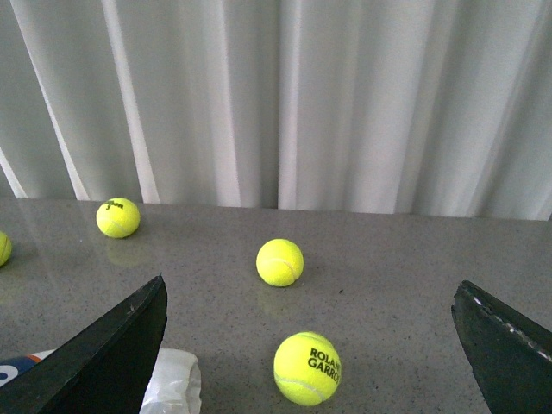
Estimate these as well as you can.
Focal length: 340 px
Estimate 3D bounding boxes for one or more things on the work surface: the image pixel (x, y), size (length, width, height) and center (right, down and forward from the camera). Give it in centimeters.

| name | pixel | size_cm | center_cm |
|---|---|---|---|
| yellow tennis ball | [307, 367] | [6.3, 5.1, 6.4] | [3.0, 17.0, 34.0] |

